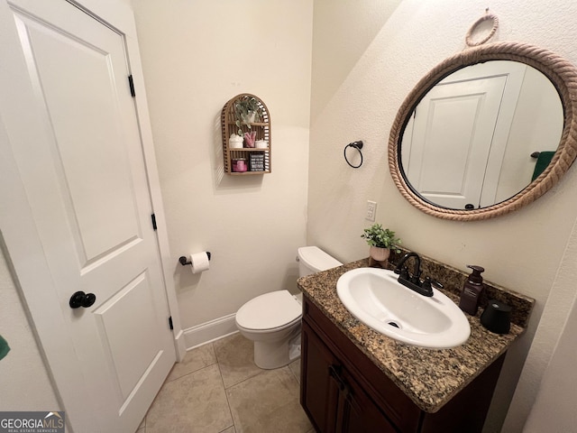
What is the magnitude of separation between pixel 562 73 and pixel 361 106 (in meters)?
0.77

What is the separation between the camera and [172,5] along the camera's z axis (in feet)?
3.92

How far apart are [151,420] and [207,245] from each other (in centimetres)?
102

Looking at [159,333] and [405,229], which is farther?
[159,333]

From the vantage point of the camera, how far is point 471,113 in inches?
33.9

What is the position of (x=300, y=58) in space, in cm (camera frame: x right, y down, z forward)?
(9, -114, 159)

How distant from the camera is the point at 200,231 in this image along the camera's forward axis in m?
1.54

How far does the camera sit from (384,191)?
1.21m

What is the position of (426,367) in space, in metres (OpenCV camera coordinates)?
(0.38, 0.42, 0.61)

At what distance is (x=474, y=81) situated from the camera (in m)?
0.83

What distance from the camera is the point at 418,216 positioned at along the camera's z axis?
107cm

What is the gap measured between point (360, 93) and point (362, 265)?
98 cm

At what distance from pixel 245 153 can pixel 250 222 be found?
1.68 ft

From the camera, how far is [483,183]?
0.85 m

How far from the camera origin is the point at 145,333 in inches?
49.0

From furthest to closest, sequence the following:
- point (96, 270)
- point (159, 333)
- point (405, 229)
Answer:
1. point (159, 333)
2. point (405, 229)
3. point (96, 270)

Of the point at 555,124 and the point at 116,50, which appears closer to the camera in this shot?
the point at 555,124

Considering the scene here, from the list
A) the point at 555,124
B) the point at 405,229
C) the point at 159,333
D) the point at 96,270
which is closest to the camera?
the point at 555,124

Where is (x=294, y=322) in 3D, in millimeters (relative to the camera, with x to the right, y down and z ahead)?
(38, 688, 1425)

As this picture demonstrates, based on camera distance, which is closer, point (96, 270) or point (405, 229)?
point (96, 270)

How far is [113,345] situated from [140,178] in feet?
2.68

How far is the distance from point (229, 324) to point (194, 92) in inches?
68.0

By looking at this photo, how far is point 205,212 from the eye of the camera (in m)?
1.52
